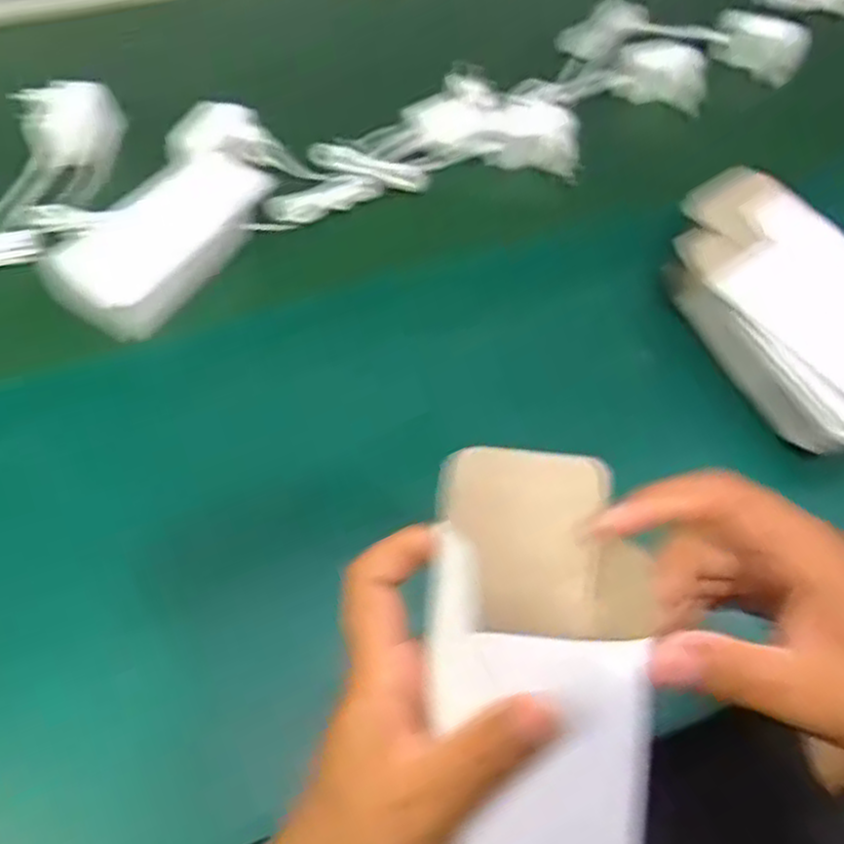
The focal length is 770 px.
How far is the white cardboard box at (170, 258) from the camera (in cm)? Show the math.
Endpoints: (71, 313), (268, 174)
True size ≈ 16.8 cm
Size in the image = √((268 - 71)² + (313 - 174)²) = 241 px
Distance from the camera = focal length × true size / size in the image = 770 × 16.8 / 241 = 53.7 cm
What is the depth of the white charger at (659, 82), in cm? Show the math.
Endpoints: (612, 80), (706, 80)
True size ≈ 8.1 cm
Size in the image = 706 - 612 = 94 px
Distance from the camera = focal length × true size / size in the image = 770 × 8.1 / 94 = 66.4 cm
